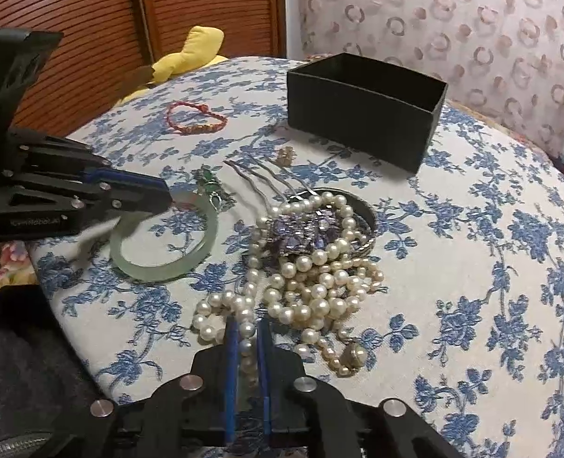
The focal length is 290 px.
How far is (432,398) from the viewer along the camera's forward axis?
10.6 cm

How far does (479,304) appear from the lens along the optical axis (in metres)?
0.14

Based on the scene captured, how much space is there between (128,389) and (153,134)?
0.25m

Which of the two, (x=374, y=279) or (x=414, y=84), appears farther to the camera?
(x=414, y=84)

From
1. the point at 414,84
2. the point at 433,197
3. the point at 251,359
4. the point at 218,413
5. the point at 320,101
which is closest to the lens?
the point at 218,413

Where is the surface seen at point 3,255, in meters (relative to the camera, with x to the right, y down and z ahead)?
(-0.651, 0.042, 0.437)

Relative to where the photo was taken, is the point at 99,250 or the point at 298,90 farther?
the point at 298,90

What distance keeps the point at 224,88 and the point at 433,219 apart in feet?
1.02

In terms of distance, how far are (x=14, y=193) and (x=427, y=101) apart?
1.186 ft

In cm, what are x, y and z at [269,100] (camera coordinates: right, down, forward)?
(-1.2, -15.3, 31.8)

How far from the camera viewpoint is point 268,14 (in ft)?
3.65

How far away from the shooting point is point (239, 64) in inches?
17.63

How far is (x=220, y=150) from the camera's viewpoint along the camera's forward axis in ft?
0.79

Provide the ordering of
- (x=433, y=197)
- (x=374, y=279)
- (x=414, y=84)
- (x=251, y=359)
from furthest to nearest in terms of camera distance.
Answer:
(x=414, y=84) > (x=433, y=197) > (x=374, y=279) > (x=251, y=359)

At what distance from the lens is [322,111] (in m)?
0.23

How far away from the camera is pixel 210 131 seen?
0.27 m

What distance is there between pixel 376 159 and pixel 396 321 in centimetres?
14.4

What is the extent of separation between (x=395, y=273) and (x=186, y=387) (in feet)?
0.41

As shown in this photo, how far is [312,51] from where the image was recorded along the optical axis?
2.08 metres

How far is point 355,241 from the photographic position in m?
0.15

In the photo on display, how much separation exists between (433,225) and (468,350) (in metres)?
0.09

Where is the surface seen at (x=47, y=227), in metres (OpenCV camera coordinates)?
(-0.113, -0.004, 0.106)
